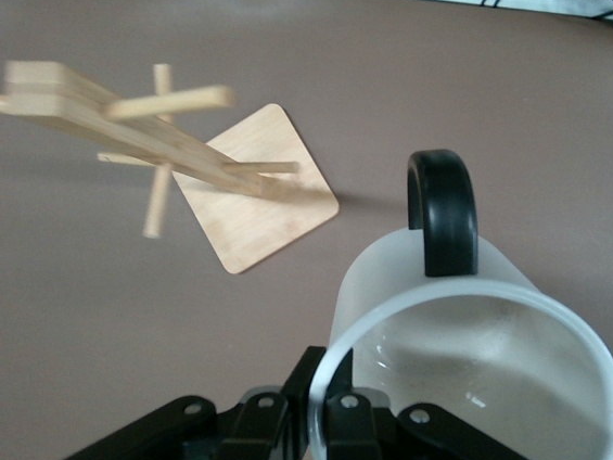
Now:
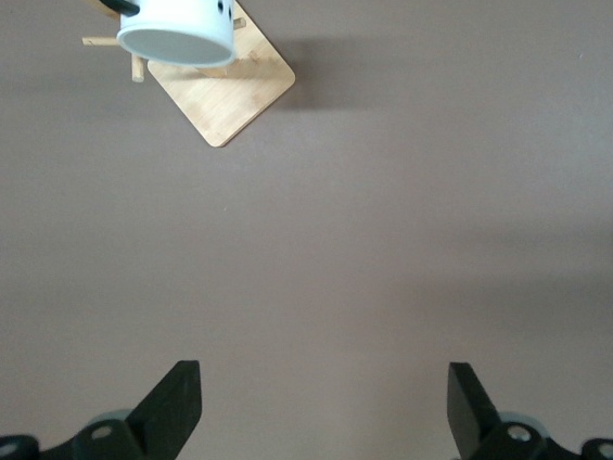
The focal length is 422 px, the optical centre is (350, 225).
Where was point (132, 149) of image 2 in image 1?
[135, 259]
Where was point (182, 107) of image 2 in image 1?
[202, 222]
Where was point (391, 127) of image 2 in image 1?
hidden
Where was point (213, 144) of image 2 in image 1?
[230, 271]
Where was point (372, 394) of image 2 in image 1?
out of view
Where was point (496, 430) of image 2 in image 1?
on the gripper
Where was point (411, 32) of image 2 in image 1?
[479, 178]
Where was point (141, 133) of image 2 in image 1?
[149, 243]
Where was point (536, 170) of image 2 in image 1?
hidden
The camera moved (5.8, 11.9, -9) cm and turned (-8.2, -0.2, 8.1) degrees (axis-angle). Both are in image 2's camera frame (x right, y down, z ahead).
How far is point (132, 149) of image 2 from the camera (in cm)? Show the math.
Same point in image 1: (135, 259)
Lens distortion: small
Corrected for the turn = (135, 259) rotated by (8.2, 0.2, -8.1) degrees = (141, 228)
Parallax in y = 228 - 149 = 79 px
Pixels from centre = 228 - 225 = 3 px
Depth = (focal length * move down - pixels from centre * move ahead) / parallax = (422 * 11.9 - 3 * (-9)) / 79 = (5021.8 - (-27)) / 79 = 5048.8 / 79 = 63.9 cm
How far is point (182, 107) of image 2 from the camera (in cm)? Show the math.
Same point in image 1: (202, 222)
Lens distortion: small
Corrected for the turn = (202, 222) rotated by (8.2, 0.2, -8.1) degrees = (199, 182)
Parallax in y = 182 - 107 = 75 px
Pixels from centre = 182 - 225 = -43 px
Depth = (focal length * move down - pixels from centre * move ahead) / parallax = (422 * 11.9 - (-43) * (-9)) / 75 = (5021.8 - 387) / 75 = 4634.8 / 75 = 61.8 cm
